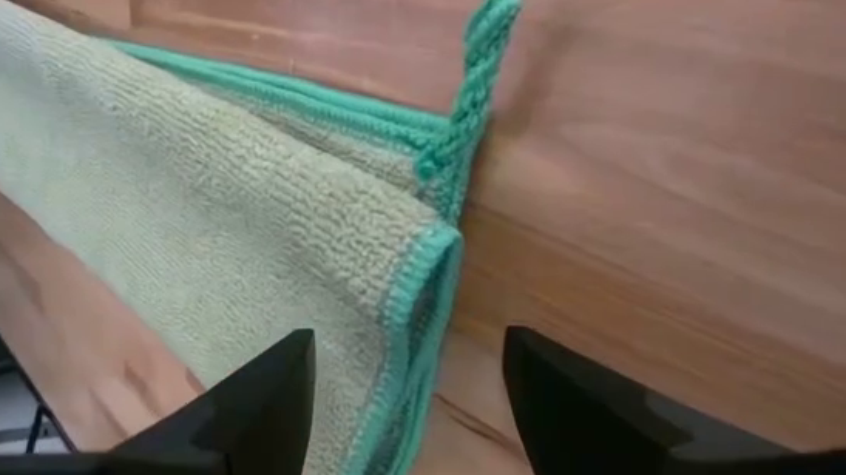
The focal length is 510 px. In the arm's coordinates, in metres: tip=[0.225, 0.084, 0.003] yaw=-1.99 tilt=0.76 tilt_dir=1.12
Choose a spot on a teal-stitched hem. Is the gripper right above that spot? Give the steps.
Teal-stitched hem: at (426, 276)
Spot straight below the gripper: (449, 333)
Error right in the picture ≈ -0.003 m
Error up in the picture ≈ 0.015 m
Picture right, in the arm's axes = (cos(yaw), sin(yaw)) = (cos(-1.99), sin(-1.99)) = (-0.407, -0.913)
Picture up, in the arm's axes = (-sin(yaw), cos(yaw)) = (0.913, -0.407)
Move = error right × picture right + error up × picture up = -0.003 × (-0.407, -0.913) + 0.015 × (0.913, -0.407) = (0.015, -0.003) m
New position = tip + move = (0.225, 0.084) + (0.015, -0.003) = (0.240, 0.081) m
Distance to move = √(0.015² + (-0.003)²) = 0.015 m
Lined up (within 0.02 m)? 0.015 < 0.02, so yes
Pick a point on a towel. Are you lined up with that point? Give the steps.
Towel: at (247, 192)
Spot straight below the gripper: (449, 333)
Error right in the picture ≈ -0.060 m
Error up in the picture ≈ 0.027 m
Picture right, in the arm's axes = (cos(yaw), sin(yaw)) = (cos(-1.99), sin(-1.99)) = (-0.407, -0.913)
Picture up, in the arm's axes = (-sin(yaw), cos(yaw)) = (0.913, -0.407)
Move = error right × picture right + error up × picture up = -0.060 × (-0.407, -0.913) + 0.027 × (0.913, -0.407) = (0.049, 0.044) m
New position = tip + move = (0.225, 0.084) + (0.049, 0.044) = (0.274, 0.128) m
Distance to move = √(0.049² + 0.044²) = 0.066 m
Lined up (within 0.02 m)? 0.066 ≥ 0.02, so no
